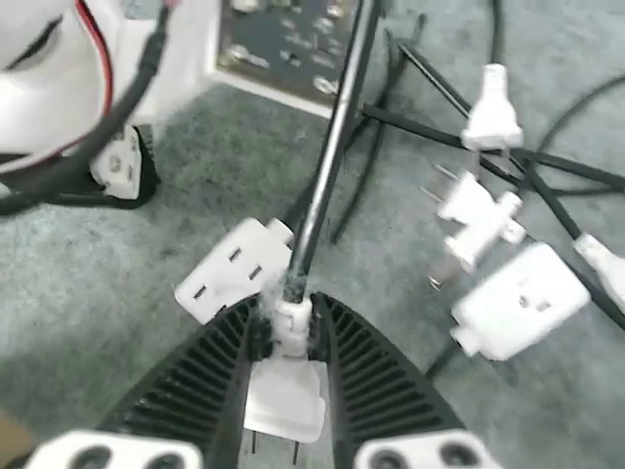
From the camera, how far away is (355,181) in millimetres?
223

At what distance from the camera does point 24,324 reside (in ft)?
0.721

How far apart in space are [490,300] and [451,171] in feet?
0.216

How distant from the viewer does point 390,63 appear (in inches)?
9.08

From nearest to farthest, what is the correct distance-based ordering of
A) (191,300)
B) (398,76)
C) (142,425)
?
(142,425), (191,300), (398,76)

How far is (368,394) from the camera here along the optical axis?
0.303 feet

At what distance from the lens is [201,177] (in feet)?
0.789

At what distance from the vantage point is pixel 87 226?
0.758ft

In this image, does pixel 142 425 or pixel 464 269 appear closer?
pixel 142 425

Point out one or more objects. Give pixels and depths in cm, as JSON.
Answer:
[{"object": "white plug", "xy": [286, 392], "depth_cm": 12.7}, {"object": "white socket", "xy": [232, 271], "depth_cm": 20.0}]

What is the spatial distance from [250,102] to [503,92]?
13.1 centimetres

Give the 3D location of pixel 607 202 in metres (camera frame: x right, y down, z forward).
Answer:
(0.144, -0.013, 0.213)

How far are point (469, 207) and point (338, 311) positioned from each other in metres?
0.113

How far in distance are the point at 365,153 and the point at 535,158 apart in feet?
0.268

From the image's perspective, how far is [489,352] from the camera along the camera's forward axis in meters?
0.194

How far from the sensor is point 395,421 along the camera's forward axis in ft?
0.276

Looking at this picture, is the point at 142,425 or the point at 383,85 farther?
the point at 383,85

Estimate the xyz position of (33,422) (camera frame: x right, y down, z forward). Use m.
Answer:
(-0.128, 0.090, 0.207)
